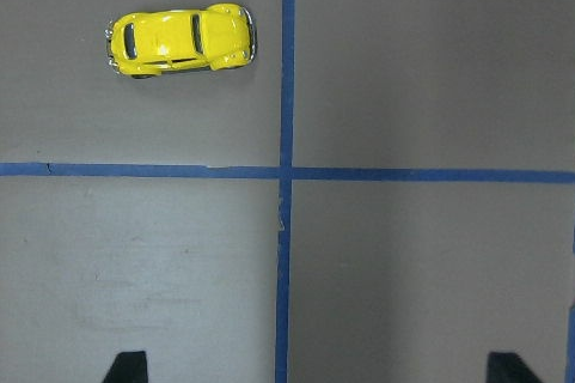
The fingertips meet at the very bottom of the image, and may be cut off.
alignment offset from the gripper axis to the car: Left: 7.8 cm, up: 12.3 cm.
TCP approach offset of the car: 25.9 cm.
